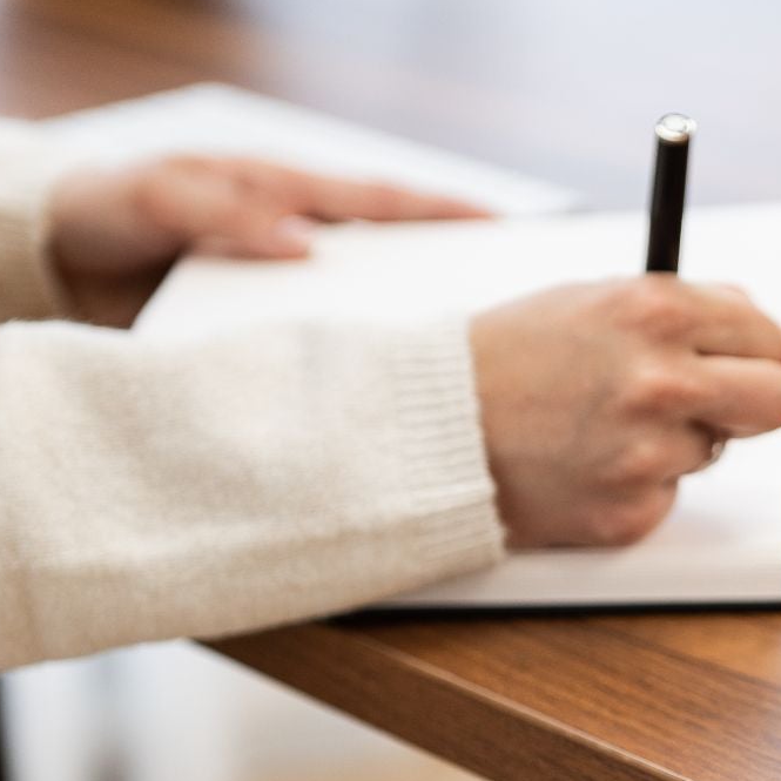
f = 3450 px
So how far away from us is the open notebook at (518, 258) in this picture, in cm? No need to be exact.
123 cm
Not the pixel distance, the real one: how far is the open notebook at (518, 258) from the surface at (689, 395), in cm? No need to be exact.
19 cm
is the black pen at (670, 193) closer than 53 cm to the camera
nope
